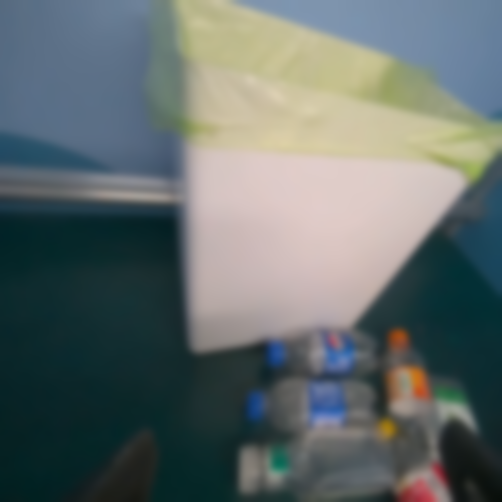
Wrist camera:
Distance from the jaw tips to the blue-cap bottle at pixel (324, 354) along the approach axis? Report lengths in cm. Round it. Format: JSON {"result_cm": 22}
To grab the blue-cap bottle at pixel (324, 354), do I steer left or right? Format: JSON {"result": "right"}
